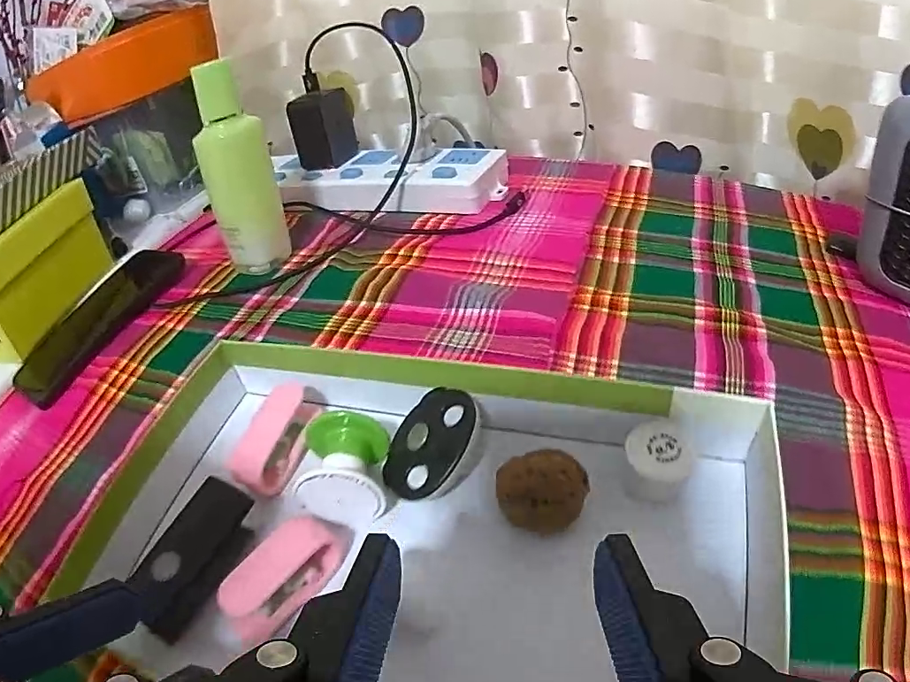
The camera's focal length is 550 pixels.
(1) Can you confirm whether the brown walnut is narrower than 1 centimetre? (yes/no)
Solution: No.
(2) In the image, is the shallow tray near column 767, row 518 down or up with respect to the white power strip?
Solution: Down.
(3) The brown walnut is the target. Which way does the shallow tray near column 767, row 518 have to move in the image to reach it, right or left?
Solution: Left.
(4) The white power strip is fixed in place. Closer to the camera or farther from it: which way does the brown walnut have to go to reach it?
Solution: Farther.
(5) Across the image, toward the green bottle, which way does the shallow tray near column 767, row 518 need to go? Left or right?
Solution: Left.
